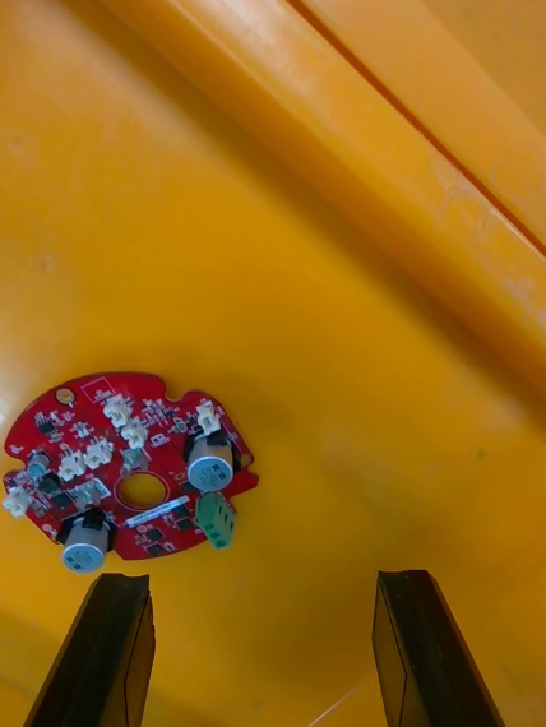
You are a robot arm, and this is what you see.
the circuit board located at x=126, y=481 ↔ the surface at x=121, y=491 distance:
0.6 cm
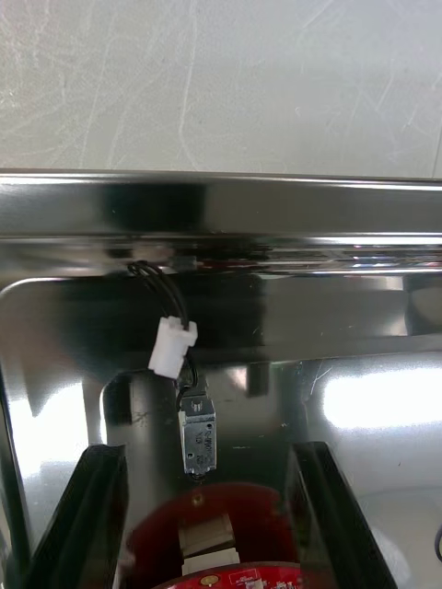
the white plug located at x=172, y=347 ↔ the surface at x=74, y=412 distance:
4.2 cm
